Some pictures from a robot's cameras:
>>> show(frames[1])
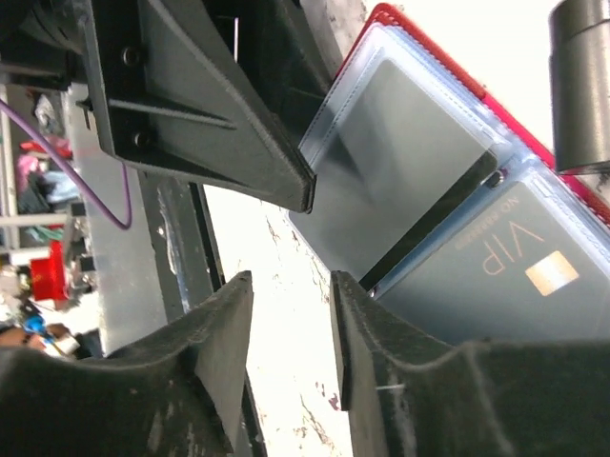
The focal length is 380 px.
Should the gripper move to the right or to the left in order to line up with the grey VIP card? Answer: right
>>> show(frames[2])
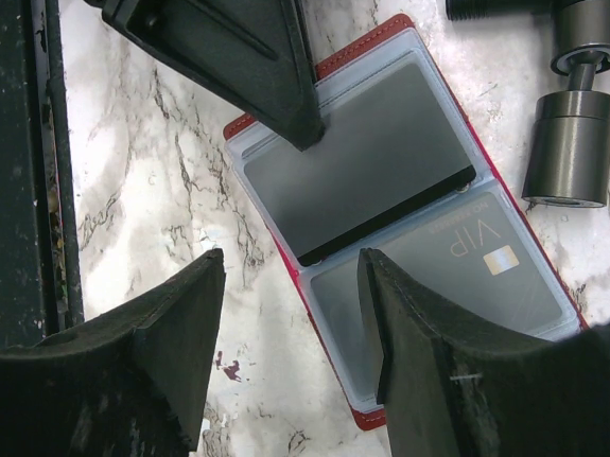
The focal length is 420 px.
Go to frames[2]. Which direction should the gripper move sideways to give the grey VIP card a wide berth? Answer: left
